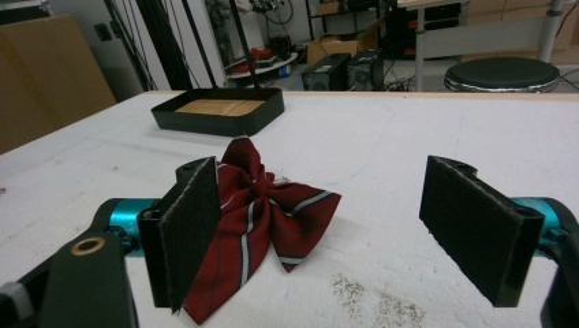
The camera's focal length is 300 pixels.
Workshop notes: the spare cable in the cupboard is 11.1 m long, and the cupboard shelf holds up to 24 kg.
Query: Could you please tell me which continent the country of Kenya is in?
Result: Kenya is in Africa.
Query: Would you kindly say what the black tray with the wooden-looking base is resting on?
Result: The black tray is on the white table.
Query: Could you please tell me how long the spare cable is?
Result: 11.1 m
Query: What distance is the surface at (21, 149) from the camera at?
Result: about 51.6 centimeters
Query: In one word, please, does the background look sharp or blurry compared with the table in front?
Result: Blurry
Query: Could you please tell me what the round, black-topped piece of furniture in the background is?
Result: A stool
